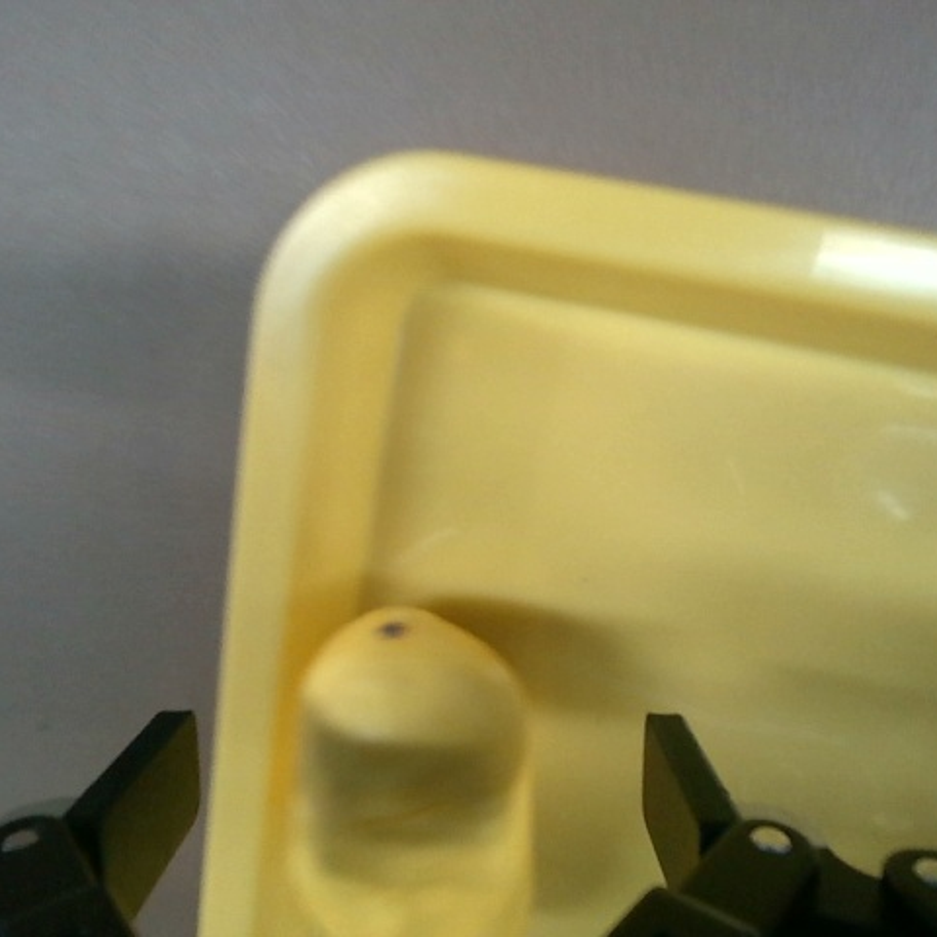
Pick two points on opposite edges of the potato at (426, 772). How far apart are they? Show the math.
True size ≈ 5.3 cm
Edges: (293, 772), (531, 772)
Size in the image = 531 − 293 = 238 px
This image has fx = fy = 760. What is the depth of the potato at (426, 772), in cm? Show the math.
Depth = focal length × true size / size in the image = 760 × 5.3 / 238 = 16.9 cm
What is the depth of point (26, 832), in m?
0.104
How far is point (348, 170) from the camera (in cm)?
17.3
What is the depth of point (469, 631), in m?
0.191
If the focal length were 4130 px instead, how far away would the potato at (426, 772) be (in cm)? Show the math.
Depth = focal length × true size / size in the image = 4130 × 5.3 / 238 = 92.0 cm
